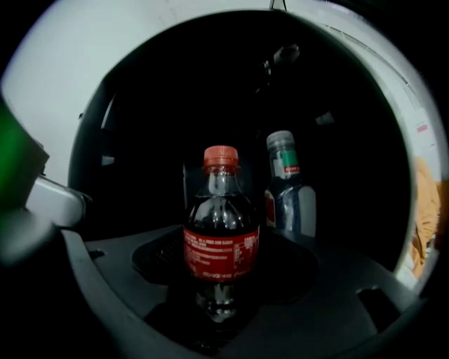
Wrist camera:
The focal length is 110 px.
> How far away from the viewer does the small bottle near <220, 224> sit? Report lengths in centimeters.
Its depth is about 5.7cm.
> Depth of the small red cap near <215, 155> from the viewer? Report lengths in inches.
2.9in.
